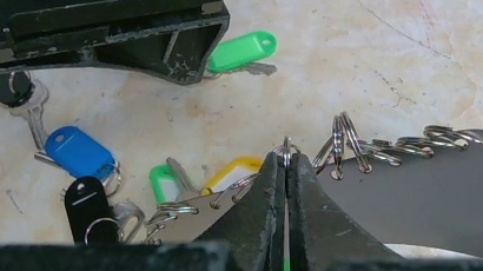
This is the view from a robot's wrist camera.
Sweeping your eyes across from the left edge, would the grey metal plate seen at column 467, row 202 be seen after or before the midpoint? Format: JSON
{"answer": "after"}
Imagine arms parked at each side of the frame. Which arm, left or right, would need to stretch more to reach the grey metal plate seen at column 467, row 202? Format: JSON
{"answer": "left"}
